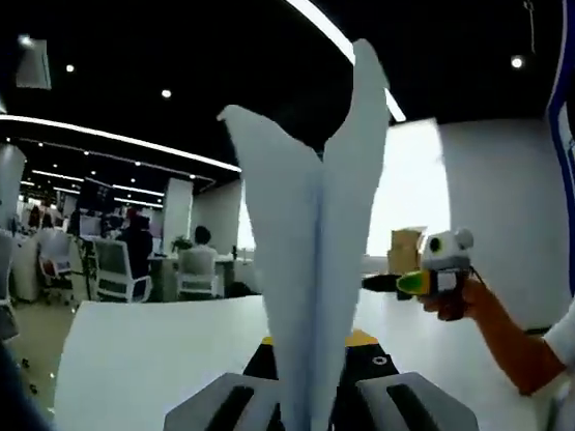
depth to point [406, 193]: 2.38 m
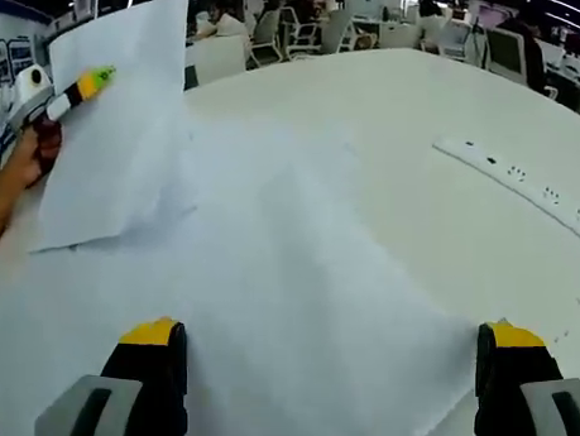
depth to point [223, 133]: 0.29 m
